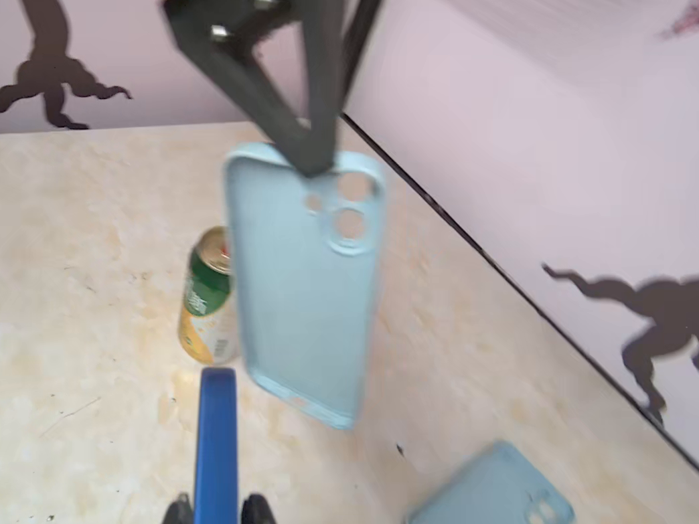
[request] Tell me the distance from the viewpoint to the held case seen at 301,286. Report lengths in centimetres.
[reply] 23.1
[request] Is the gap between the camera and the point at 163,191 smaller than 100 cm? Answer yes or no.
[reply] Yes.
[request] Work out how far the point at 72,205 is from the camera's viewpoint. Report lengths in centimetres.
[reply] 47.4
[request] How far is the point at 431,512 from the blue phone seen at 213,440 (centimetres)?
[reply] 37.4
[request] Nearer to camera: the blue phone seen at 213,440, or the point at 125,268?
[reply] blue phone seen at 213,440
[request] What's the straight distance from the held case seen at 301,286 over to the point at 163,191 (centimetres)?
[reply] 40.0
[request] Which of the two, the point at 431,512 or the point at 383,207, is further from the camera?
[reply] point at 431,512
